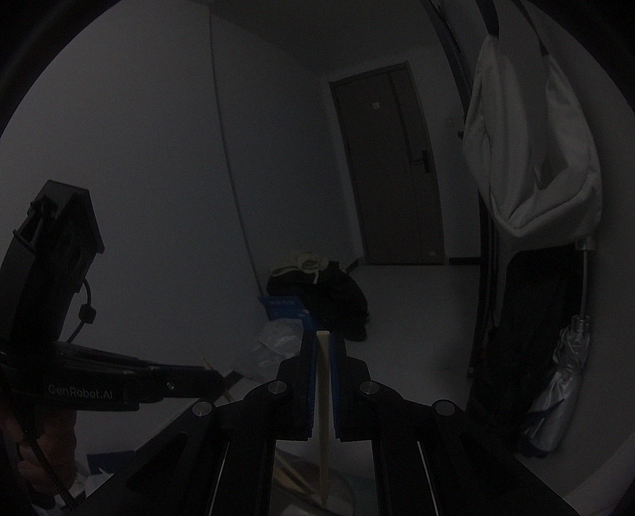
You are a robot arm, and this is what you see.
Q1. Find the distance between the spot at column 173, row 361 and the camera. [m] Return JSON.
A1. {"estimate_m": 0.909}

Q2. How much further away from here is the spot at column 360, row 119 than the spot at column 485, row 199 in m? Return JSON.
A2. {"estimate_m": 1.792}

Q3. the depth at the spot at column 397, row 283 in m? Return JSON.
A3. {"estimate_m": 2.039}

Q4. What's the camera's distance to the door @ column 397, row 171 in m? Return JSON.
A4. {"estimate_m": 2.102}

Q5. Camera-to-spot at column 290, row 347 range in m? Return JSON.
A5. {"estimate_m": 1.208}

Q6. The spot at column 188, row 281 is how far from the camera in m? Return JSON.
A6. {"estimate_m": 1.003}

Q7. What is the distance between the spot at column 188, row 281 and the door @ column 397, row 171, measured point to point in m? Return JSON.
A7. {"estimate_m": 1.994}

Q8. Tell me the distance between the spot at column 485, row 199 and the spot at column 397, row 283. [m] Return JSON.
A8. {"estimate_m": 1.842}

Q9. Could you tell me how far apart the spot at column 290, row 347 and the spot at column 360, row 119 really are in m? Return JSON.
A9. {"estimate_m": 2.144}

